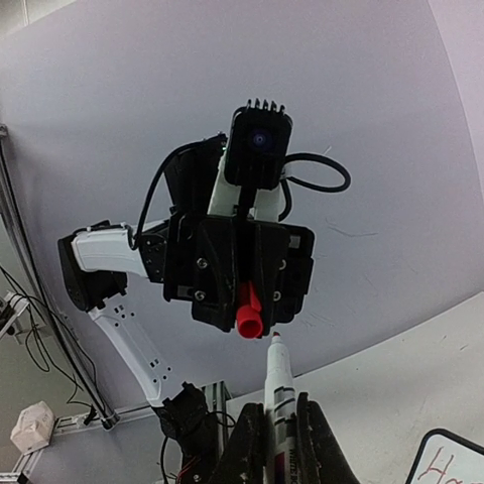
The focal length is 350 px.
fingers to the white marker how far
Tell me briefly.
It's 11 millimetres.
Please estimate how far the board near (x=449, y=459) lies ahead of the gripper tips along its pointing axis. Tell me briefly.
74 millimetres from the fingertips.
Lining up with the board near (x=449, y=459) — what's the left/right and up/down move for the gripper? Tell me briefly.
Roughly 154 millimetres to the right and 203 millimetres down.
